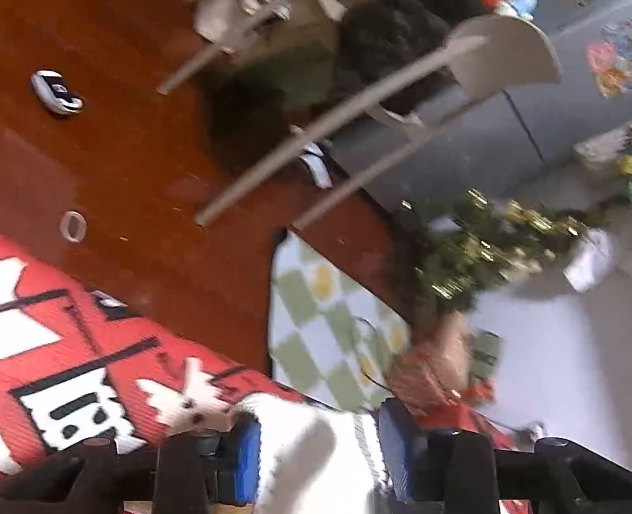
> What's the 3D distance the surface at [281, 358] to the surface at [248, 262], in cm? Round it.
Around 23 cm.
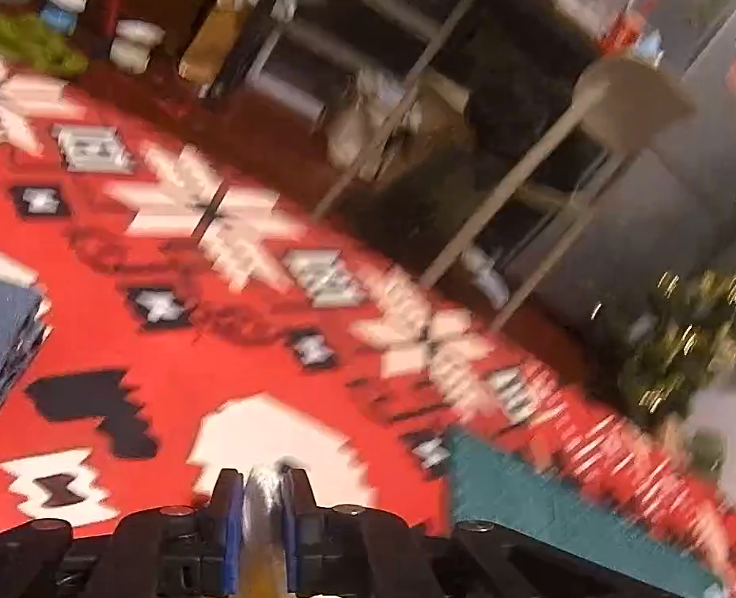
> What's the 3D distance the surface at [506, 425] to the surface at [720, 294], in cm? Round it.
Around 144 cm.
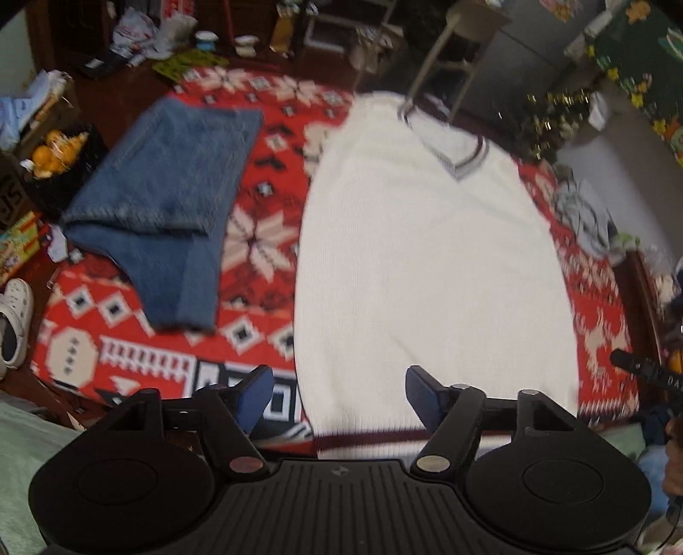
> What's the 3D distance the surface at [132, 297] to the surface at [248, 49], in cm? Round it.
Around 172 cm.
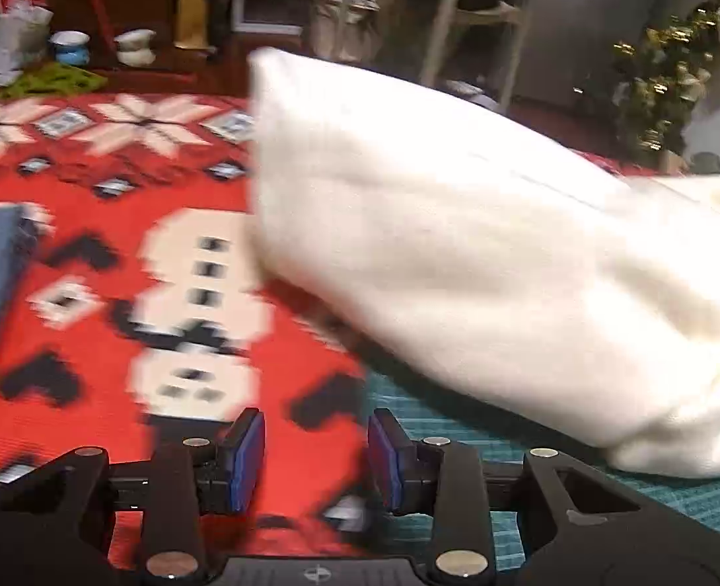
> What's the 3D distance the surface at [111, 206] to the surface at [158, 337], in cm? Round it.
Around 9 cm.
